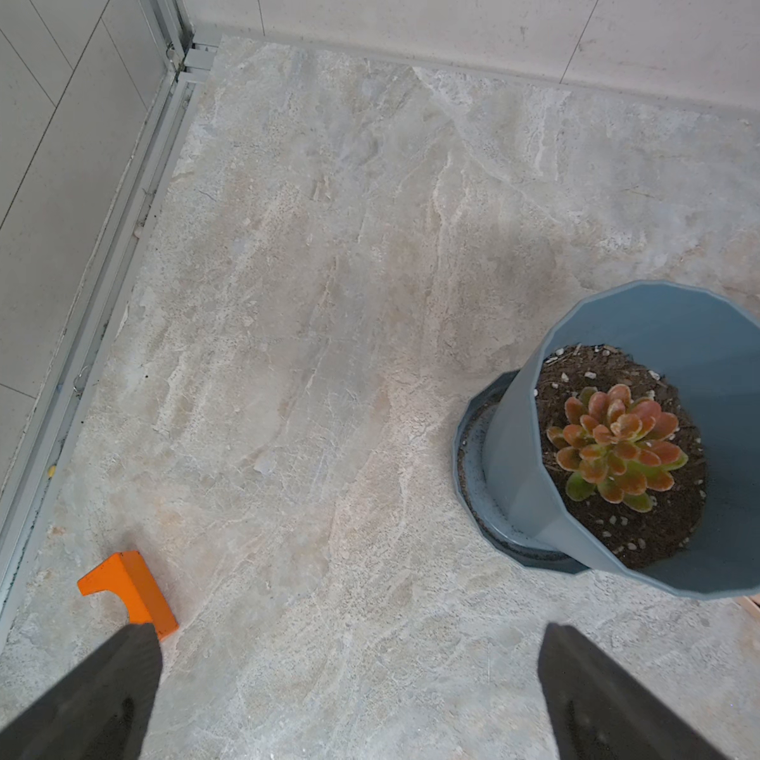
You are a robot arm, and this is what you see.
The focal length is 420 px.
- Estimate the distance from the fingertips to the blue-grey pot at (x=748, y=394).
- It measures 25.2 cm.
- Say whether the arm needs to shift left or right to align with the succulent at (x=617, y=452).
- The succulent at (x=617, y=452)? right.
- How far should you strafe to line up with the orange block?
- Best guess: 14.1 cm left.
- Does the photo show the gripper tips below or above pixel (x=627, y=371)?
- The gripper tips appear below pixel (x=627, y=371) in the photo.
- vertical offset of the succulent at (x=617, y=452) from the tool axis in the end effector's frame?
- It's 3.5 cm down.
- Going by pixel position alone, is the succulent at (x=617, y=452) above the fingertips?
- Yes.
